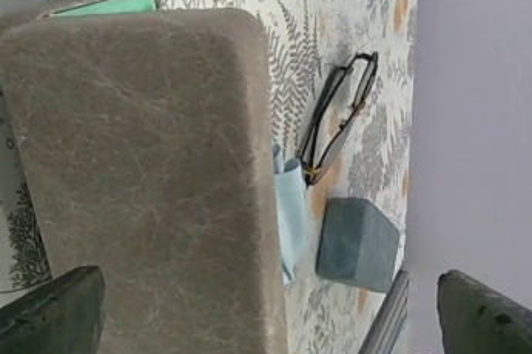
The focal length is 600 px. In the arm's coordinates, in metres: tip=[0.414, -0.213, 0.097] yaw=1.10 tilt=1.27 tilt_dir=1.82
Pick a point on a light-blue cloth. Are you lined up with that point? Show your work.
Light-blue cloth: pixel (290, 187)
Where the gripper would land if lowered vertically: (227, 276)
Offset right in the image ≈ 0.196 m
Offset up in the image ≈ -0.009 m (as if seen from straight overhead; perspective puts the point's pixel above the landing spot)
Image right, in the arm's axes = (cos(yaw), sin(yaw)) = (cos(1.10), sin(1.10)) = (0.454, 0.891)
Image up, in the arm's axes = (-sin(yaw), cos(yaw)) = (-0.891, 0.454)
Move = offset right × image right + offset up × image up = 0.196 × (0.454, 0.891) + (-0.009) × (-0.891, 0.454) = (0.097, 0.171) m
Goal = tip + move = (0.414, -0.213) + (0.097, 0.171) = (0.511, -0.042) m
Distance to move = √(0.097² + 0.171²) = 0.197 m
Lined up (within 0.02 m)? 0.197 ≥ 0.02, so no
